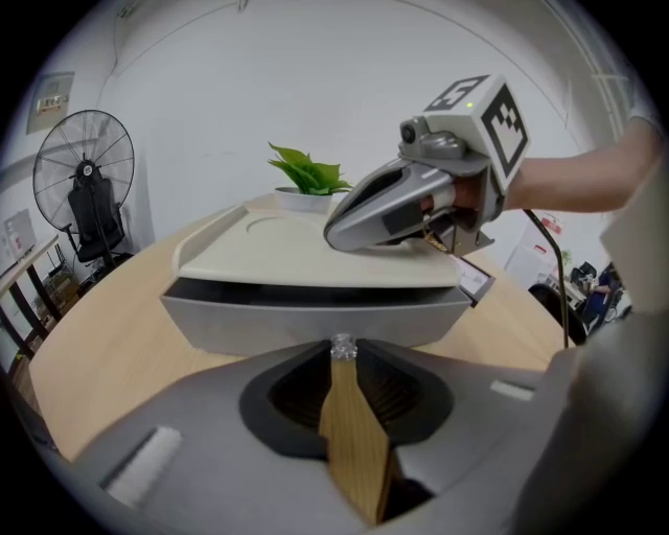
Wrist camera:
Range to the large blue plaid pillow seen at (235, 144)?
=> Not found.
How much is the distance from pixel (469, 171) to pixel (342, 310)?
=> 4.7 inches.
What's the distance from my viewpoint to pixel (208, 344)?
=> 4.2 inches.
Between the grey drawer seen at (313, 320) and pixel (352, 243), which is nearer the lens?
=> The grey drawer seen at (313, 320).
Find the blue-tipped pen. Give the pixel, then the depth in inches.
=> Not in the image.
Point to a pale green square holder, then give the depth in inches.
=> Not found.
